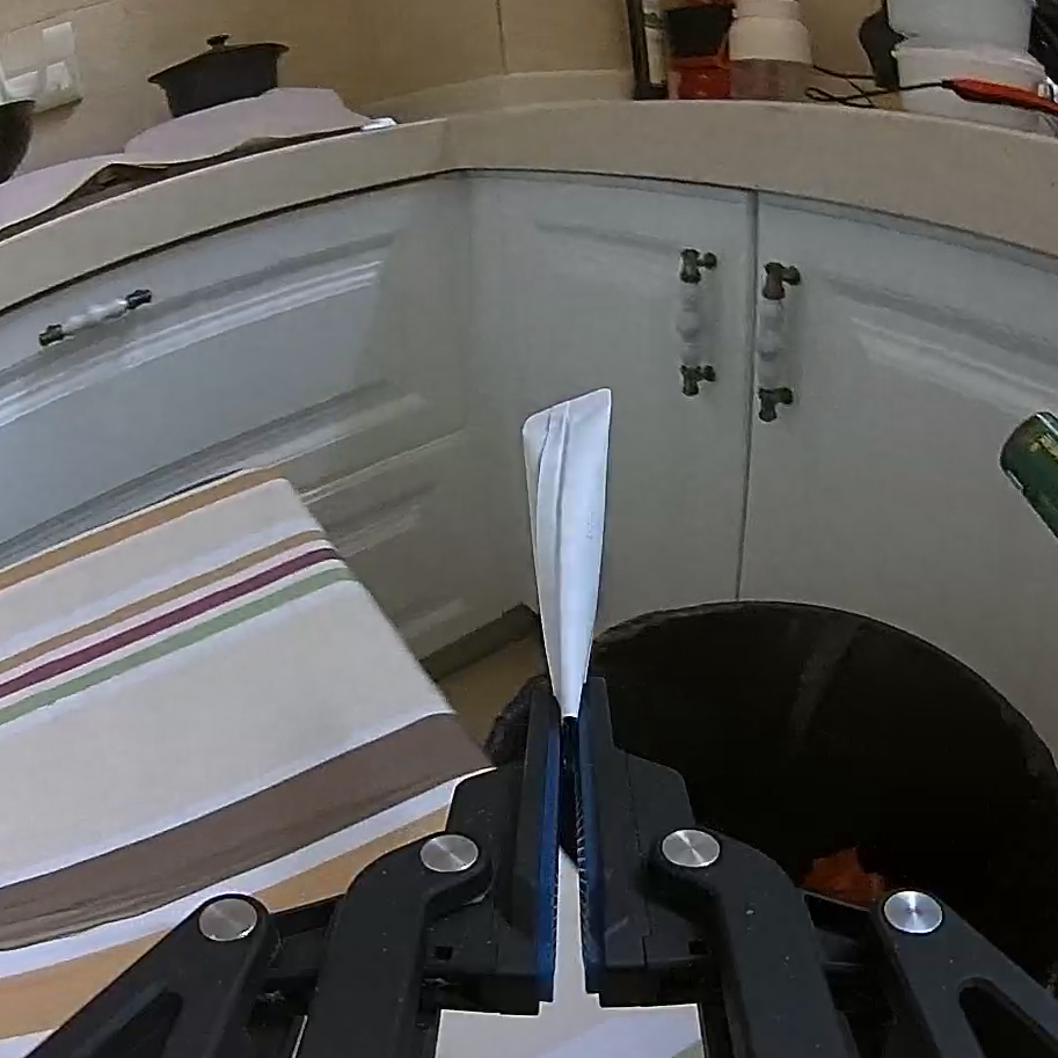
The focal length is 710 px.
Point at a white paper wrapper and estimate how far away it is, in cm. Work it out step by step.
Location: (566, 439)
Endpoints: (533, 550), (602, 554)
Apparent size = √((602 − 533)² + (554 − 550)²) = 69 px
Actual size ≈ 1.4 cm
Distance = focal length × actual size / apparent size = 710 × 1.4 / 69 = 14.4 cm
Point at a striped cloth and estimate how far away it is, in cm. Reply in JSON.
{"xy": [147, 731], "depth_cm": 23.1}
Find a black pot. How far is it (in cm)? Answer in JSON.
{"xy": [231, 73], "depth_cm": 70.1}
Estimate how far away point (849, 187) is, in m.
0.360
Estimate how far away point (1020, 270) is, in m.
0.317
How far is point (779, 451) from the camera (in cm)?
53.8
